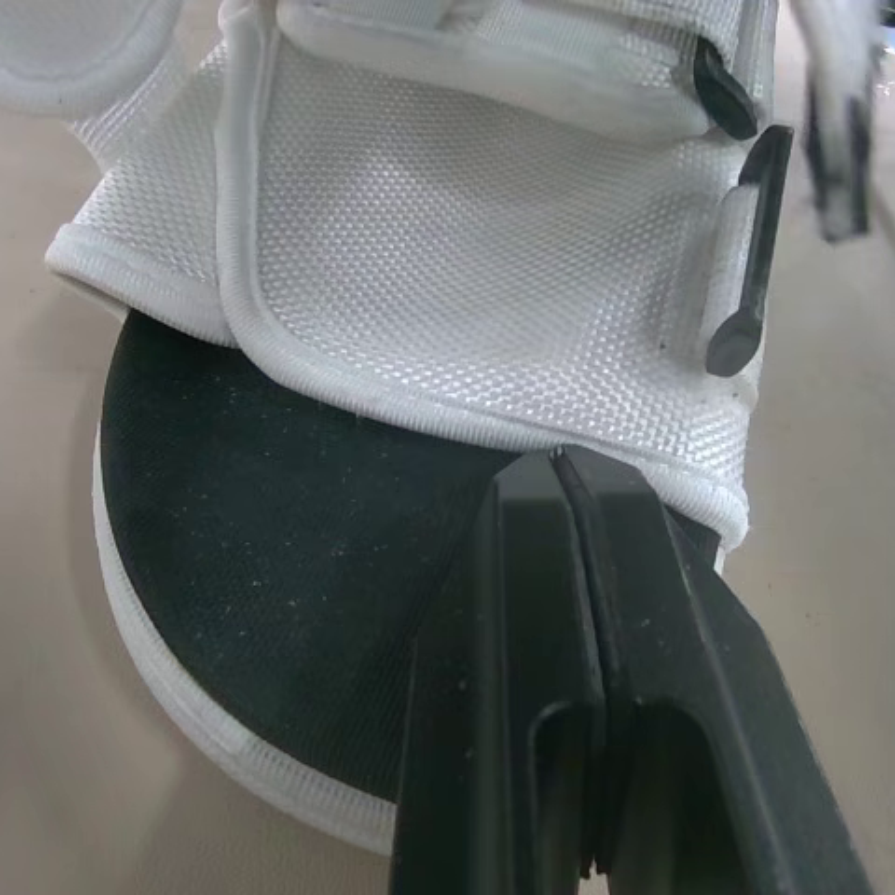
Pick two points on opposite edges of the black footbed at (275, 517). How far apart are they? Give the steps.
Physical span ~ 4.2 cm
Endpoints: (209, 695), (319, 403)
Span in the image = sqrt((319 - 209)**2 + (695 - 403)**2) = 312 px
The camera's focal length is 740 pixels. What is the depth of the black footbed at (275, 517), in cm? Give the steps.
Depth = focal length * physical span / span in the image = 740 * 4.2 / 312 = 10.0 cm
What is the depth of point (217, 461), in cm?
10.3
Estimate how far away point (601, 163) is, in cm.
11.9
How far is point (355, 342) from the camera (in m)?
0.108
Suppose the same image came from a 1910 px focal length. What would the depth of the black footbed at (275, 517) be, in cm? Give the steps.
Depth = focal length * physical span / span in the image = 1910 * 4.2 / 312 = 25.7 cm
